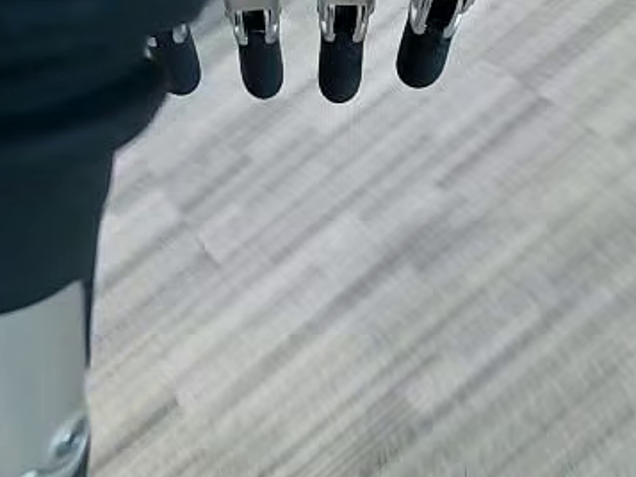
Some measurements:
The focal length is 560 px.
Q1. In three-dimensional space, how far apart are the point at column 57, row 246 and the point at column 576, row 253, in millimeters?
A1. 635

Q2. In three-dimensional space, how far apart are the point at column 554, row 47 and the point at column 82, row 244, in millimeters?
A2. 765

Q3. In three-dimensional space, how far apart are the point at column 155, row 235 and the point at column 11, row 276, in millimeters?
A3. 786

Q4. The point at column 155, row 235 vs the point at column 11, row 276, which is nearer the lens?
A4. point at column 11, row 276

